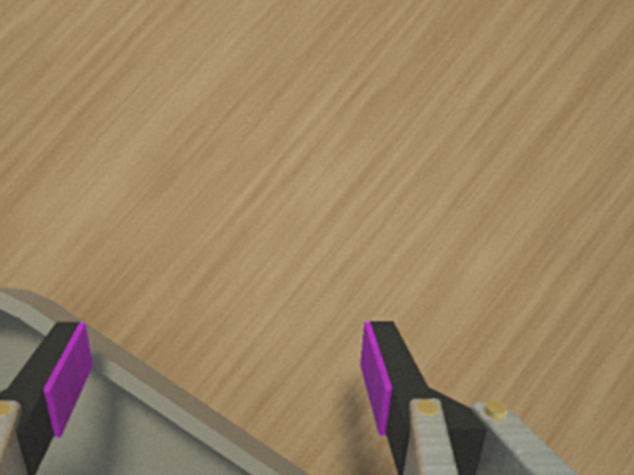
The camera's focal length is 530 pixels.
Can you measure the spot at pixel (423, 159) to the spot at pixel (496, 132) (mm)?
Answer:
~34 mm.
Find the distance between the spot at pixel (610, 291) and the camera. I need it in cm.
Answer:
~23.8 cm.
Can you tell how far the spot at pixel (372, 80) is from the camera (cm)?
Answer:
~22.7 cm.
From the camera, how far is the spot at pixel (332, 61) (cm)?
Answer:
~22.4 cm.
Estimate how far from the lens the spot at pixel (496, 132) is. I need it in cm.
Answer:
~23.5 cm.
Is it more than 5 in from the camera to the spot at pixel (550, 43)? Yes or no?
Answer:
Yes.
